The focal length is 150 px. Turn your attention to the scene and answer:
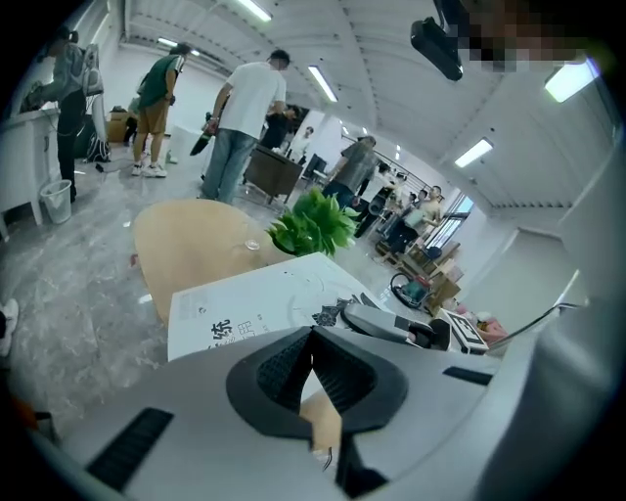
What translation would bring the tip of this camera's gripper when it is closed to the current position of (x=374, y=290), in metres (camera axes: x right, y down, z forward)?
(0.767, 0.426, 1.702)

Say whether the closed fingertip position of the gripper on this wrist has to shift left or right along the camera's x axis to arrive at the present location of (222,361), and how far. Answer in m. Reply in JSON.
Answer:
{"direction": "left", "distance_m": 0.052}

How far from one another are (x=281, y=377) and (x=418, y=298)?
258.3 centimetres

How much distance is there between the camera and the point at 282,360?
0.235 feet

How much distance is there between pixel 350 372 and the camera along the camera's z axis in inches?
2.58

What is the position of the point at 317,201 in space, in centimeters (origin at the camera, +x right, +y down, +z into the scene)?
(0.8, -13.4, 36.9)

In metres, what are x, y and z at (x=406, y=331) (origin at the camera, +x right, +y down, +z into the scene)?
(0.094, 0.080, 0.127)

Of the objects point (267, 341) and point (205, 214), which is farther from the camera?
point (205, 214)

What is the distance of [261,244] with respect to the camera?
1.840ft

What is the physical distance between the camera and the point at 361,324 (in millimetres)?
142

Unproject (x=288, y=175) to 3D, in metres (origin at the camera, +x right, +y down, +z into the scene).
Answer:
(-0.412, -1.227, 2.167)

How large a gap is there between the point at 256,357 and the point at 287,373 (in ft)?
0.089

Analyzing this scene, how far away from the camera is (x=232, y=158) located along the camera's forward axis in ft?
3.783

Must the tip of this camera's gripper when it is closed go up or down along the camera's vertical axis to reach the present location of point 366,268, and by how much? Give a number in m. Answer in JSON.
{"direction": "down", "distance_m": 0.186}

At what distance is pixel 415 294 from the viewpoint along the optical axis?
199.9 centimetres

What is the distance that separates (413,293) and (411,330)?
242.6 centimetres

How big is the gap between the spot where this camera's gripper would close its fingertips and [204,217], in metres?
0.625

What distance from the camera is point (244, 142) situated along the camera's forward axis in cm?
109.1

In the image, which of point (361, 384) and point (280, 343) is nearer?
point (361, 384)

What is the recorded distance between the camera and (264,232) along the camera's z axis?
63.9 centimetres

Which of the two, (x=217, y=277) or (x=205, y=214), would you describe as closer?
(x=217, y=277)

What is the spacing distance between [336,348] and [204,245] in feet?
1.622

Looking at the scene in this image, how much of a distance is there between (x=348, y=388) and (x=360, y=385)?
13mm

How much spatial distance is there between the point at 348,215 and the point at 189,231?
519 mm

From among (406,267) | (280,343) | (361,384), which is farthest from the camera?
(406,267)

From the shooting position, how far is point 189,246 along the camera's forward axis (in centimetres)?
37.1

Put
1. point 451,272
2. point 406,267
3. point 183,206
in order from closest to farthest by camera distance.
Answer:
point 183,206
point 451,272
point 406,267
